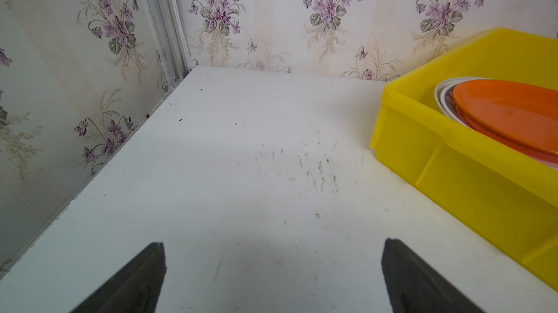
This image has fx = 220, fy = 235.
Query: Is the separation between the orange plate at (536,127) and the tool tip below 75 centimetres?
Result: yes
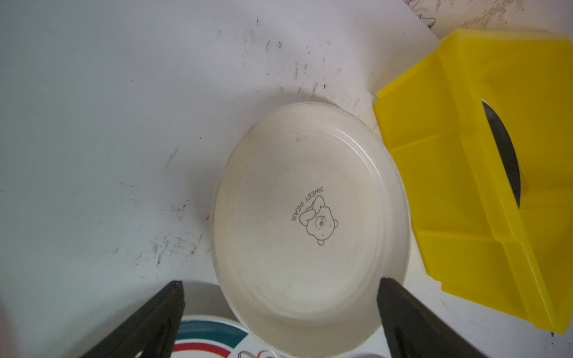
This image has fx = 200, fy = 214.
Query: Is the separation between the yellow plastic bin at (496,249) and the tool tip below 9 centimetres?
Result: no
